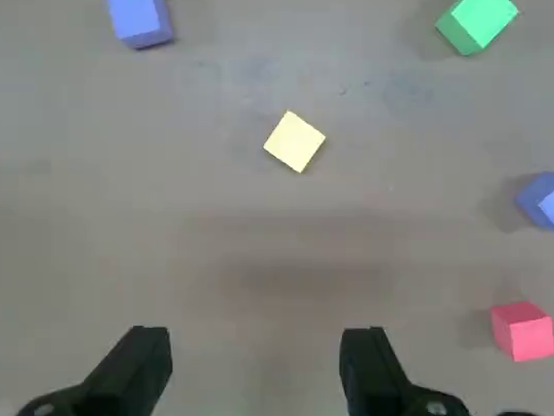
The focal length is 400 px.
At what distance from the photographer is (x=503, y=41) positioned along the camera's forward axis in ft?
1.798

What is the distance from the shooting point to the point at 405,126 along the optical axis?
1.881 ft

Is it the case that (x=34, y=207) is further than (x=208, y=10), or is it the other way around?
(x=34, y=207)

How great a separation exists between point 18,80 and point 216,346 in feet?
1.647

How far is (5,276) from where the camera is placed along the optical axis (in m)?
0.636

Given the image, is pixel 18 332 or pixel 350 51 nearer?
pixel 350 51

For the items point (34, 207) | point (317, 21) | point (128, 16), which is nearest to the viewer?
point (128, 16)

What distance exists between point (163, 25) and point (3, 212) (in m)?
0.382

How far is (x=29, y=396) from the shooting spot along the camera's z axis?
0.676 metres

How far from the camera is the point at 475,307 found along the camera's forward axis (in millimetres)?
618

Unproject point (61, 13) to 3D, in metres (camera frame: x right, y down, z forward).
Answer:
(-0.304, -0.275, 0.562)

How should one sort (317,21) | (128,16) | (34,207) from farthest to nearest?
(34,207)
(317,21)
(128,16)

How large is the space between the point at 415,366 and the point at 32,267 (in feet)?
2.092

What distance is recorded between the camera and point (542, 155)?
57.3 centimetres

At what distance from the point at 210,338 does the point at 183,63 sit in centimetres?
42.7

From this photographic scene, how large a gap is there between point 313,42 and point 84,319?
55.9 cm

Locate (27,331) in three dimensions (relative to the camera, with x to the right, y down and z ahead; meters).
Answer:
(-0.411, 0.204, 0.652)

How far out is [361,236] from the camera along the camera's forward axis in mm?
604

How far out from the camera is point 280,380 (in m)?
0.653

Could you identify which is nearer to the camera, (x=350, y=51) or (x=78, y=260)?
(x=350, y=51)

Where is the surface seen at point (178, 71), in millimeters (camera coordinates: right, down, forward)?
(-141, -196, 571)

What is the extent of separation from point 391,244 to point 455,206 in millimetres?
110

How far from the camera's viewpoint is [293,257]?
2.014ft
